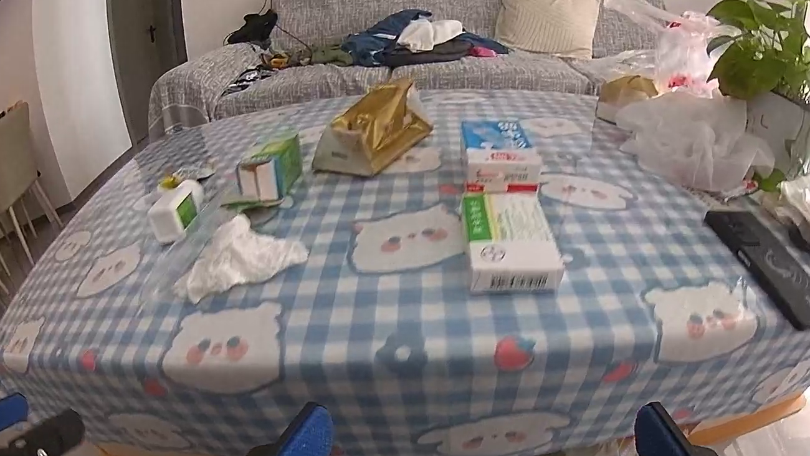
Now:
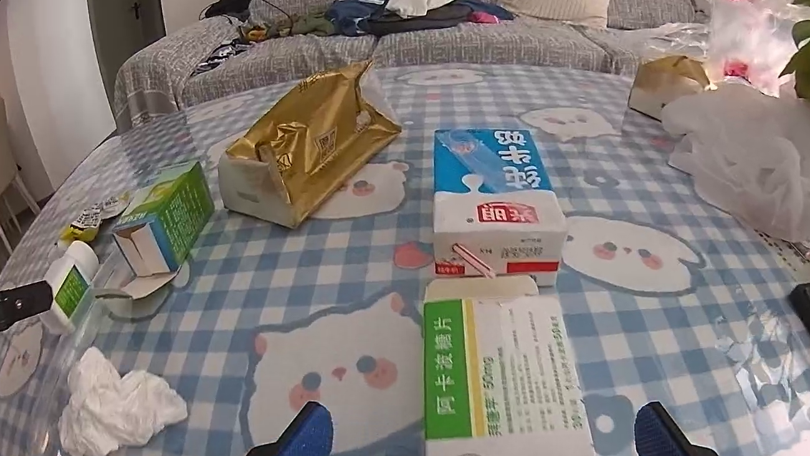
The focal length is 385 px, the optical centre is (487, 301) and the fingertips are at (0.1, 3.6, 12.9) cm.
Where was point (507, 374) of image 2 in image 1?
[510, 218]
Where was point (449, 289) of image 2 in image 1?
[475, 193]
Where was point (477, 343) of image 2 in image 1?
[493, 208]
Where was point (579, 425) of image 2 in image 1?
[549, 240]
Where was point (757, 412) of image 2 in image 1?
[672, 266]
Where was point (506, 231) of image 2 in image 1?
[507, 163]
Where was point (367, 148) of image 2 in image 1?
[412, 138]
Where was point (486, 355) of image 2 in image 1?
[498, 212]
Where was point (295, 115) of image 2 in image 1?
[368, 110]
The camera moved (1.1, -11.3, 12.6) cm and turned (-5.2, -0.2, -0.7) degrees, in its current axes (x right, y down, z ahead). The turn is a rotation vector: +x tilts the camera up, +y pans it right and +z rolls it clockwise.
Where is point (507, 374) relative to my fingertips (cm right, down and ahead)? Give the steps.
In image 1: (510, 218)
Lens distortion: small
Corrected for the turn = (510, 218) rotated by (5.2, 0.2, 0.7) degrees = (513, 181)
Disparity in y = 181 - 374 = -193 px
Pixels from centre = 181 - 301 = -120 px
Depth = (focal length × move down - pixels from centre × move ahead) / disparity = (385 × (-11.3) - (-120) × 12.6) / (-193) = (-4350.5 - (-1512)) / (-193) = -2838.5 / (-193) = 14.7 cm
Right of the camera = (x - centre x) × depth / focal length = (507 - 487) × 14.7 / 385 = 0.8 cm
Down from the camera = (y - centre y) × depth / focal length = (374 - 301) × 14.7 / 385 = 2.8 cm
Offset = (right, down, depth) - fingertips = (0.8, 2.8, 14.7) - (0.1, 3.6, 12.9) = (0.7, -0.8, 1.8) cm
Is that point where the fingertips would close? no
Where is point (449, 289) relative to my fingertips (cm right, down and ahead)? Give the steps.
In image 1: (475, 193)
Lens distortion: small
Corrected for the turn = (475, 193) rotated by (5.2, 0.2, 0.7) degrees = (478, 154)
Disparity in y = 154 - 289 = -135 px
Pixels from centre = 154 - 301 = -147 px
Depth = (focal length × move down - pixels from centre × move ahead) / disparity = (385 × (-11.3) - (-147) × 12.6) / (-135) = (-4350.5 - (-1852.2)) / (-135) = -2498.3 / (-135) = 18.5 cm
Right of the camera = (x - centre x) × depth / focal length = (449 - 487) × 18.5 / 385 = -1.8 cm
Down from the camera = (y - centre y) × depth / focal length = (289 - 301) × 18.5 / 385 = -0.6 cm
Offset = (right, down, depth) - fingertips = (-1.8, -0.6, 18.5) - (0.1, 3.6, 12.9) = (-1.9, -4.2, 5.6) cm
Is that point where the fingertips would close? no
